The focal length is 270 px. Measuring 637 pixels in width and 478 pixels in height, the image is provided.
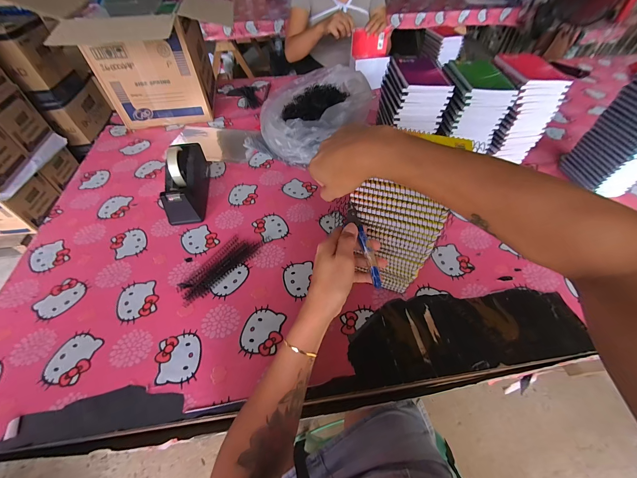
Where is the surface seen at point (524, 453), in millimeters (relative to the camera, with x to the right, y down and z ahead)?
(873, 907, 1138)

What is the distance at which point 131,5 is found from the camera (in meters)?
0.800

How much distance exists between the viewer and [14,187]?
5.116ft

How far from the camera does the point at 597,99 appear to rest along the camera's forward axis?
1038 mm

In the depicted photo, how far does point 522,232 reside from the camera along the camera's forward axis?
22.7 centimetres

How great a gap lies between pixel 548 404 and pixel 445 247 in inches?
45.97

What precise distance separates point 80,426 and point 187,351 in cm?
16.3

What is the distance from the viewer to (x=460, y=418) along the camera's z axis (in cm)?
113.3

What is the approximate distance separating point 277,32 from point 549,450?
273.5cm

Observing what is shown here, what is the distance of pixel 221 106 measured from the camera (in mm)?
1024

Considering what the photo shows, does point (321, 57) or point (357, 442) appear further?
point (321, 57)

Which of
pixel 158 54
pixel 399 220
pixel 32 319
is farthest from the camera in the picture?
pixel 158 54

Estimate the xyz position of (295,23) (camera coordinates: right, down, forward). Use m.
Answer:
(-0.097, -0.896, 1.120)

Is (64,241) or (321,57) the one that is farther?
(321,57)

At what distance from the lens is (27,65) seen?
172.0 cm

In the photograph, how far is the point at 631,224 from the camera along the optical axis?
7.67 inches

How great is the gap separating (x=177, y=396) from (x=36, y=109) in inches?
97.62

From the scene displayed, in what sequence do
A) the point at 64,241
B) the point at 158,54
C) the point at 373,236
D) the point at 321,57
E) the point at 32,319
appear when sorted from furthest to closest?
the point at 321,57 → the point at 158,54 → the point at 64,241 → the point at 32,319 → the point at 373,236

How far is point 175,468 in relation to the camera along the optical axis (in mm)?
1070

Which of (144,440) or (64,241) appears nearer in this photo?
(144,440)

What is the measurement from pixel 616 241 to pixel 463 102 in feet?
1.220

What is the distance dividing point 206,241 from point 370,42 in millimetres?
950

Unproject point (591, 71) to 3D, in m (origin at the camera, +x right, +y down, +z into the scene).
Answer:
(1.229, -0.754, 1.212)
